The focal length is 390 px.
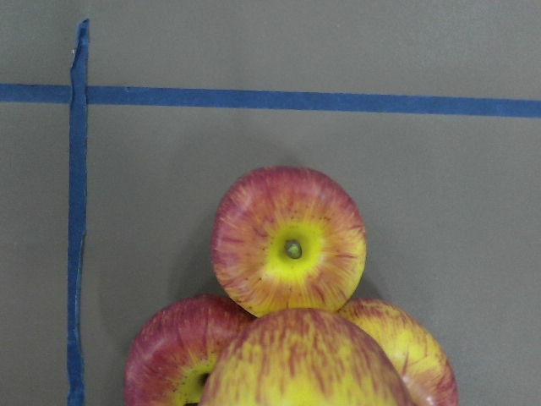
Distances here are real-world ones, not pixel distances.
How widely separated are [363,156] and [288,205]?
76mm

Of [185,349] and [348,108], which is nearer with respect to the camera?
[185,349]

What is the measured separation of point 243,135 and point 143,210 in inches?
2.62

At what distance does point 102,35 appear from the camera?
0.21 m

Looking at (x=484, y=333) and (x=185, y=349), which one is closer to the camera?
(x=185, y=349)

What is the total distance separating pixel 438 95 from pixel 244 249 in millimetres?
139

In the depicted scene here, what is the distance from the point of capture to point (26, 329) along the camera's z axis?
211 mm

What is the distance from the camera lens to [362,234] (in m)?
0.16

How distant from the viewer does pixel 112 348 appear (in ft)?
0.69

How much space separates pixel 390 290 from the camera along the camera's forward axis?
0.21 meters

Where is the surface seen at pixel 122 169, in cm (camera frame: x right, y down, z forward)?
(-7.9, -1.9, 20.9)

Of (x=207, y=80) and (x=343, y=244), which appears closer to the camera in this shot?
(x=343, y=244)

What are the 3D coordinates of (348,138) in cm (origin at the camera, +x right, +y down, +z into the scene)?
(4.2, -3.6, 21.2)

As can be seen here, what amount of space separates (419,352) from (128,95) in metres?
0.19

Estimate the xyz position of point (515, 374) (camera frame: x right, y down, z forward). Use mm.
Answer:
(137, 95, 218)

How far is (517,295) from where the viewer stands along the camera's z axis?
0.22m

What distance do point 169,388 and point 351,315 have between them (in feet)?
0.27

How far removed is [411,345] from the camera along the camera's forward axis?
165mm

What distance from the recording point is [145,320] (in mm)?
211

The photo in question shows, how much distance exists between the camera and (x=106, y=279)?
210 mm

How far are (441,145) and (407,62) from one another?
49mm
